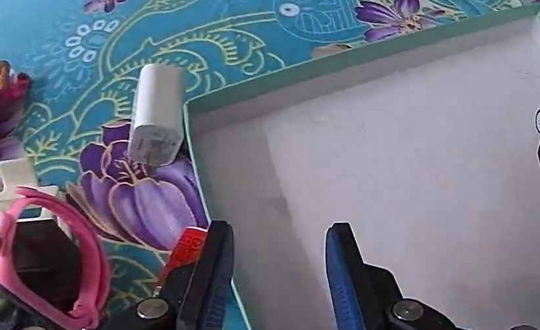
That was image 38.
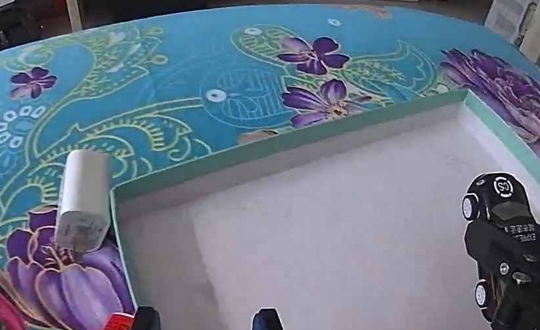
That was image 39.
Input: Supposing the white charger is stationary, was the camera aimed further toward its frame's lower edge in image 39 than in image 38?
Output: no
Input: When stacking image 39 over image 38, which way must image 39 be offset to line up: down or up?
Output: up
